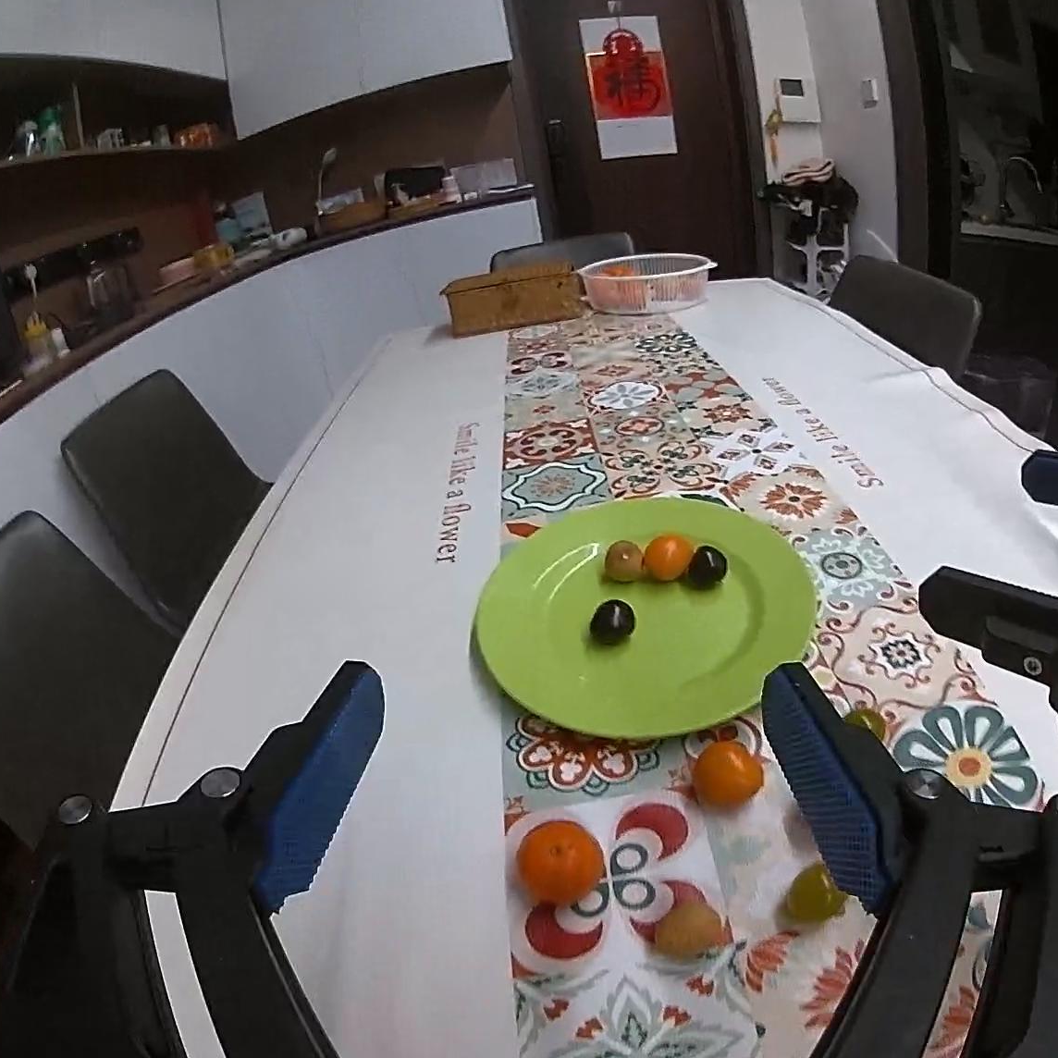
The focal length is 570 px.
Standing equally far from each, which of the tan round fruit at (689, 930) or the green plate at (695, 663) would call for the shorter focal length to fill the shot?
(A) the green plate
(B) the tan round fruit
A
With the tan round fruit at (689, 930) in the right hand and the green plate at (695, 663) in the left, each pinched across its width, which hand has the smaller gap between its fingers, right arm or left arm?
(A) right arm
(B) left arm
A
